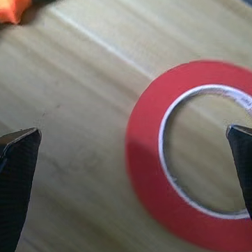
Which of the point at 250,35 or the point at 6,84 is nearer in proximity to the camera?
the point at 6,84

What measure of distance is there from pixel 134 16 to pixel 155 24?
15 millimetres

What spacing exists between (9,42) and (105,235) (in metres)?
0.13

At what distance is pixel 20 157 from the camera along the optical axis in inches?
3.13

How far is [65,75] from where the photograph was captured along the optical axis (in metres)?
0.17

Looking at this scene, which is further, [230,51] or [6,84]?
[230,51]

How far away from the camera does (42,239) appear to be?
0.464ft

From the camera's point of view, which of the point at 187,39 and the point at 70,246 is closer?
the point at 70,246

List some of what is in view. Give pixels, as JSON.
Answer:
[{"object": "wide thin red ring", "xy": [147, 161]}]

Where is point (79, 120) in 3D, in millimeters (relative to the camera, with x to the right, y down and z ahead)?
(-27, -4, 161)

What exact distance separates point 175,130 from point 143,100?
0.088 feet

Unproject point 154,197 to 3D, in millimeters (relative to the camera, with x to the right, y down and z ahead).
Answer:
(15, 38, 148)

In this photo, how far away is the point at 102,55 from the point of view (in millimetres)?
174

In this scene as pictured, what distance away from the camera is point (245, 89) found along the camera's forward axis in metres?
0.17

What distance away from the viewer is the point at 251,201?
90mm

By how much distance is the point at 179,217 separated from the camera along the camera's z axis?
14.7 cm

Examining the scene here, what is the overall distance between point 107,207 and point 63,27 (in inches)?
4.51

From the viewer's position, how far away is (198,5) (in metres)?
0.19
